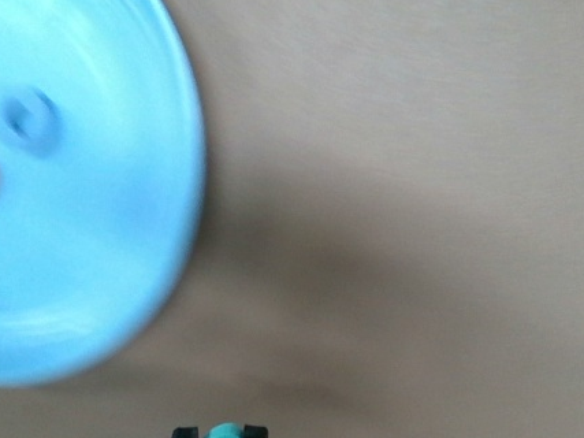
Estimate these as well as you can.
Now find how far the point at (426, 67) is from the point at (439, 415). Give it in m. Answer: They're about 0.142 m apart.
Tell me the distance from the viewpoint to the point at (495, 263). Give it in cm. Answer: 21.4 cm from the camera.
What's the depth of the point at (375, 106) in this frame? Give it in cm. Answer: Its depth is about 20.7 cm.
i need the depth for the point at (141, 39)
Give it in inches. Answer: It's 7.7 in away.
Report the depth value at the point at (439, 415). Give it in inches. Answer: The point at (439, 415) sits about 8.9 in away.
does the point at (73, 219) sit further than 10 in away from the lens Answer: No.
